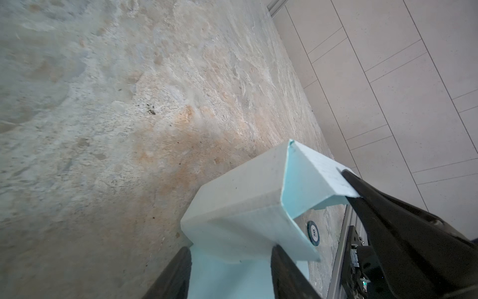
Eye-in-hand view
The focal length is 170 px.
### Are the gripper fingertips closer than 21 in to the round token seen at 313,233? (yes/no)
yes

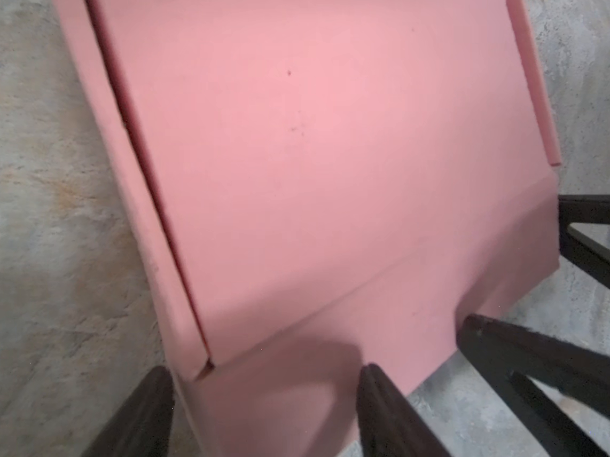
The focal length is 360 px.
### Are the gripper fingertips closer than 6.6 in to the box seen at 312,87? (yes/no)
yes

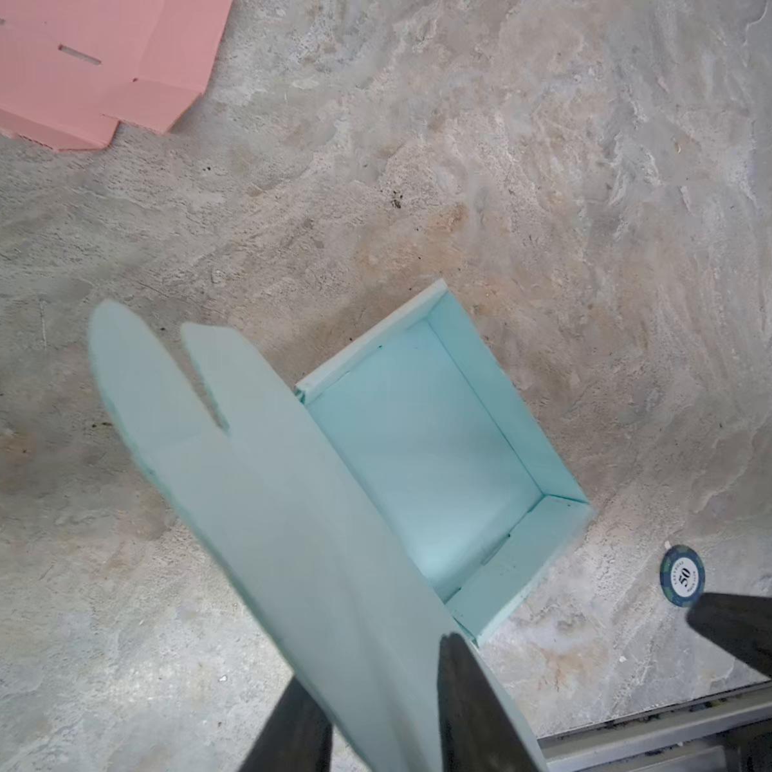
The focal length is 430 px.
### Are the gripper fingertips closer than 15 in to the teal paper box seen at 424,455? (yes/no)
yes

